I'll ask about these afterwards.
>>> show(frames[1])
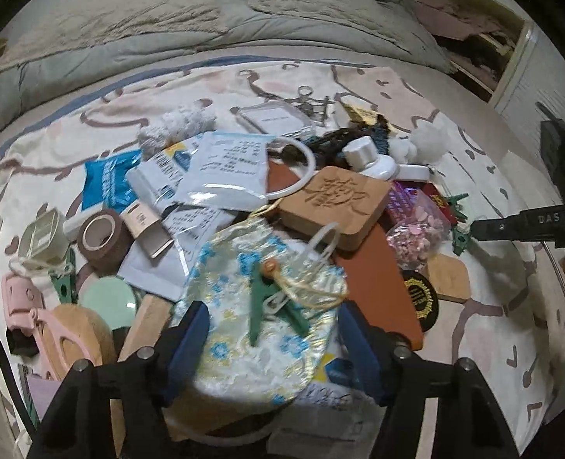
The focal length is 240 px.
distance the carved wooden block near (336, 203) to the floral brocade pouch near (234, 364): 12.1 centimeters
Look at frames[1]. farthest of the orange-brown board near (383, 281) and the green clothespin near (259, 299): The orange-brown board
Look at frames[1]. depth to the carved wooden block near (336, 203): 16.4 centimeters
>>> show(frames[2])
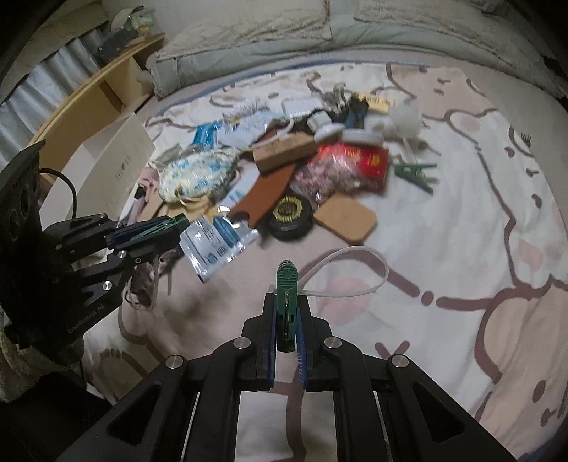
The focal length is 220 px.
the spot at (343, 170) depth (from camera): 20.9 centimeters
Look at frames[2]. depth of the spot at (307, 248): 21.0 centimeters
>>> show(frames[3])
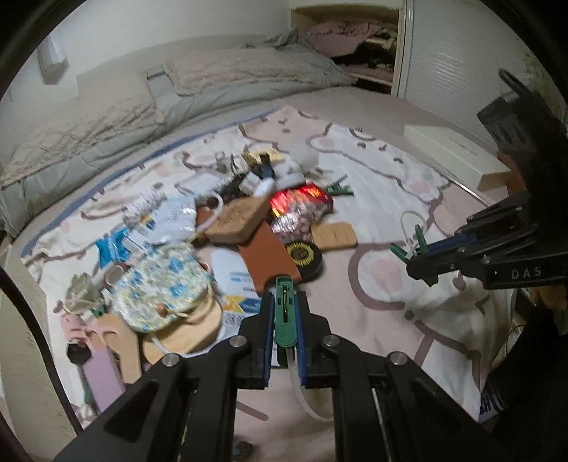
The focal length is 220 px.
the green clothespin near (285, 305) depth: 11.1 centimeters
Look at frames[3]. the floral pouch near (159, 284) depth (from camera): 19.9 centimeters
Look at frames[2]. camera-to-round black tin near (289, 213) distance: 21.5 centimeters
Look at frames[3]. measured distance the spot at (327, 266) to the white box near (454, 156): 48.7 centimeters
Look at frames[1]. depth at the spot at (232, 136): 20.3 centimeters
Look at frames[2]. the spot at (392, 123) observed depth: 22.2 centimeters
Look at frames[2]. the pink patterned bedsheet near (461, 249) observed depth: 16.3 centimeters
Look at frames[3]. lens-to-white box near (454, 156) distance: 39.5 centimeters
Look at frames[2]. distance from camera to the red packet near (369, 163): 21.1 centimeters
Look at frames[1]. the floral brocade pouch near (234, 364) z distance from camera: 9.9 centimeters
